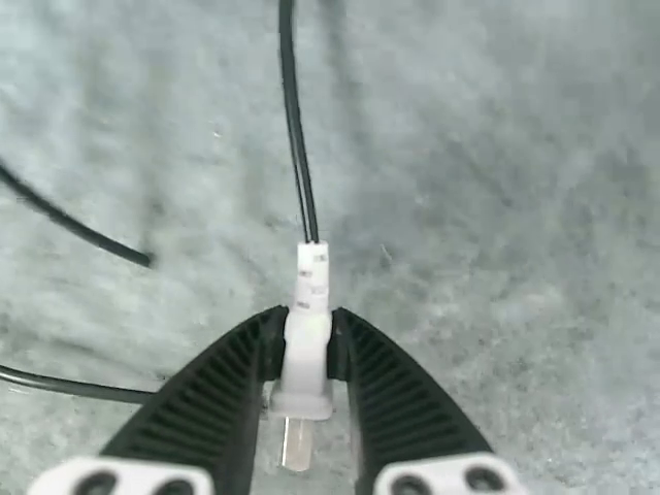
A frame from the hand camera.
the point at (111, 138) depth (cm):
12.5
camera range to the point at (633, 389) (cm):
14.8
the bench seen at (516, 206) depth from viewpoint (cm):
12.5
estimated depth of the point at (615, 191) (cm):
12.1
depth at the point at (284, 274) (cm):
14.0
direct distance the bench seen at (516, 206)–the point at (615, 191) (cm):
2.4
